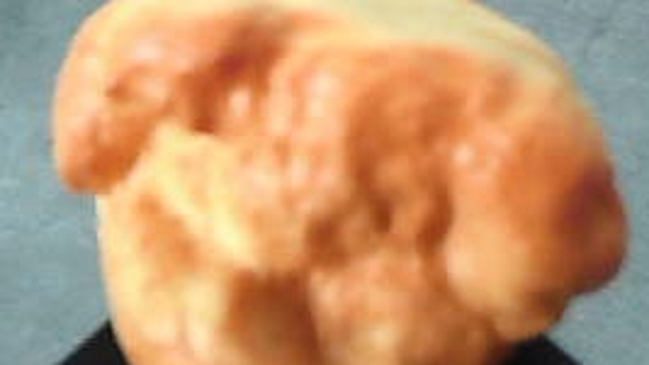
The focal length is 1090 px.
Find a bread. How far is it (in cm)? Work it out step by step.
Location: (329, 237)
Edge pixels: (61, 66), (513, 344)
Size in pixels = √((513 - 61)² + (344 - 66)²) = 531 px
Physical size ≈ 4.3 cm
Distance from the camera = focal length × physical size / size in pixels = 1090 × 4.3 / 531 = 8.8 cm
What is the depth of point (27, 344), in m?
0.431
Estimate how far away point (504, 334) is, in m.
0.087
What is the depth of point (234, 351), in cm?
8.1
